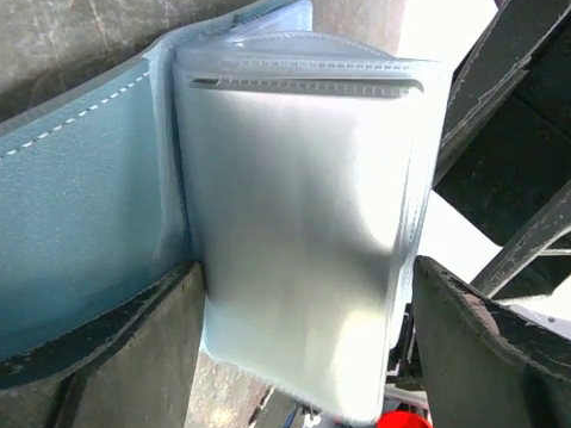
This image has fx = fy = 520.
> Measure the spot at column 217, row 204 to the spot at column 243, row 163, straight line. Answer in cm. Answer in JSON.
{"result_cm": 1.4}
> The spot at column 217, row 204 is less than 20 centimeters from camera, true? Answer in JSON.
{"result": true}
> Which of these two is further from the camera: the spot at column 243, row 163, the spot at column 221, row 303? Answer in JSON.
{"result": "spot at column 221, row 303"}
